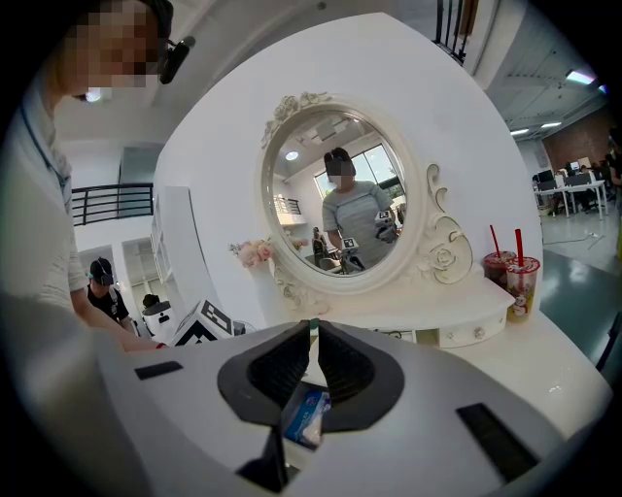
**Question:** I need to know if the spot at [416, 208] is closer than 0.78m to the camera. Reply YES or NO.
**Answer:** YES

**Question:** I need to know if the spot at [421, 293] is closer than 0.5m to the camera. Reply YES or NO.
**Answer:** YES

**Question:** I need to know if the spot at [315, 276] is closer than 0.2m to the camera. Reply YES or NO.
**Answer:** NO

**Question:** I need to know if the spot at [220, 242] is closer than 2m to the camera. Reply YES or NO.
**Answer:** YES

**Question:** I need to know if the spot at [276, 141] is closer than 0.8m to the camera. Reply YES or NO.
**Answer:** YES

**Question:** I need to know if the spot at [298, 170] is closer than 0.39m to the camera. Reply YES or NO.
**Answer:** NO

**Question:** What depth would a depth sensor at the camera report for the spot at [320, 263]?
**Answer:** around 0.515m

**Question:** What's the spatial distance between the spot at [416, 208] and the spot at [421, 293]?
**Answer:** around 0.232m

